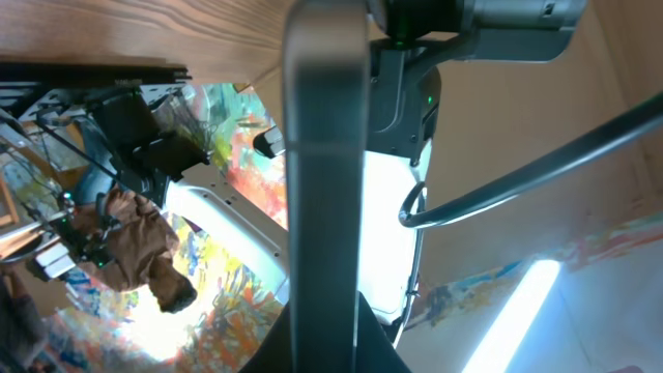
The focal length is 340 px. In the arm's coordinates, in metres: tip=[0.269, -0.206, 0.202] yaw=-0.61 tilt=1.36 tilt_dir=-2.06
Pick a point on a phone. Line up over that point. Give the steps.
Phone: at (326, 177)
Spot straight below the gripper: above the picture
Offset right in the picture: about 0.022 m
Offset up in the picture: about 0.036 m, ignoring height (the point only appears below the landing spot because of the viewpoint)
Picture right, in the arm's axes = (cos(yaw), sin(yaw)) = (cos(-0.61), sin(-0.61)) = (0.820, -0.573)
Picture up, in the arm's axes = (-sin(yaw), cos(yaw)) = (0.573, 0.820)
Move = offset right * picture right + offset up * picture up = 0.022 * (0.820, -0.573) + 0.036 * (0.573, 0.820) = (0.039, 0.017) m
Target = tip + move = (0.269, -0.206) + (0.039, 0.017) = (0.308, -0.189) m
Length of the move = sqrt(0.039^2 + 0.017^2) = 0.043 m
Lined up before the move (within 0.02 m)? 0.043 >= 0.02, so no
